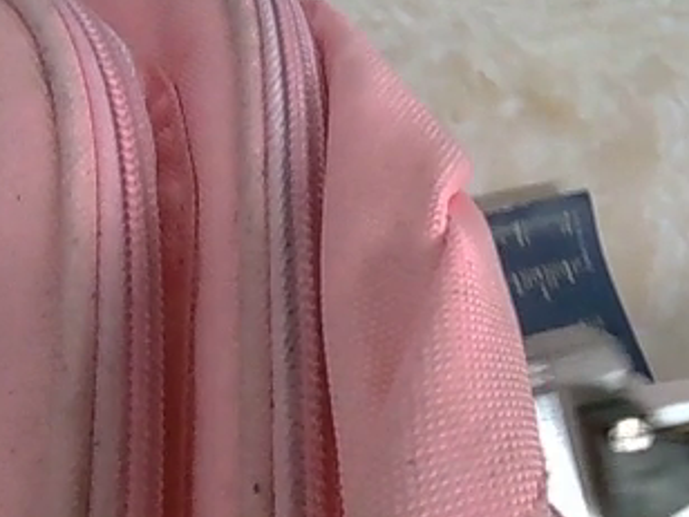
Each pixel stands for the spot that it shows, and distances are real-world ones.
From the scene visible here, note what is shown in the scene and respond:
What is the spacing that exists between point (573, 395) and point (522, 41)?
16.53 inches

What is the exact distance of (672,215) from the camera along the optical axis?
50.1 centimetres

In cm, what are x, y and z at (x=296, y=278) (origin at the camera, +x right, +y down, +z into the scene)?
(-0.6, 0.3, 11.4)

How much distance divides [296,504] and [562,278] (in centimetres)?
37.3

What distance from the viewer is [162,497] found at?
4.86 inches

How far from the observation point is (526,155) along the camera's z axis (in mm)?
495

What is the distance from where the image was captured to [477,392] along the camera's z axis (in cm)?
7.9

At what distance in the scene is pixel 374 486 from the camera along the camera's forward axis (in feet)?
0.251

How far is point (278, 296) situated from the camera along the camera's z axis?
0.113 metres

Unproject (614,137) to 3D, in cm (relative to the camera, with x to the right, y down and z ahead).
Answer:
(15.7, -7.0, 51.5)

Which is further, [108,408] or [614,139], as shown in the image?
[614,139]

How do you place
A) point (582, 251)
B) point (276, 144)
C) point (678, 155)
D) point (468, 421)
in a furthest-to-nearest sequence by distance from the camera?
1. point (678, 155)
2. point (582, 251)
3. point (276, 144)
4. point (468, 421)

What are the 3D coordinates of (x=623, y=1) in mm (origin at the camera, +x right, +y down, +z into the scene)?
(175, -160, 563)

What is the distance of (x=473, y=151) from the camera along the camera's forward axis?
1.603 ft

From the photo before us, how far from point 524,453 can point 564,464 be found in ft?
0.238

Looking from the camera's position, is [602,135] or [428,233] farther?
[602,135]

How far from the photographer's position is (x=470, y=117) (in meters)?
0.498

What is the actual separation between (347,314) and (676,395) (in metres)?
0.070

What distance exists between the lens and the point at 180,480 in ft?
0.410

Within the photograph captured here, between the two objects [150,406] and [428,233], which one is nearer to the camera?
[428,233]

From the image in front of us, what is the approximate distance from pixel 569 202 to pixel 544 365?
1.092 ft

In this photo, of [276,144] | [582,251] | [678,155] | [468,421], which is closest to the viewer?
[468,421]
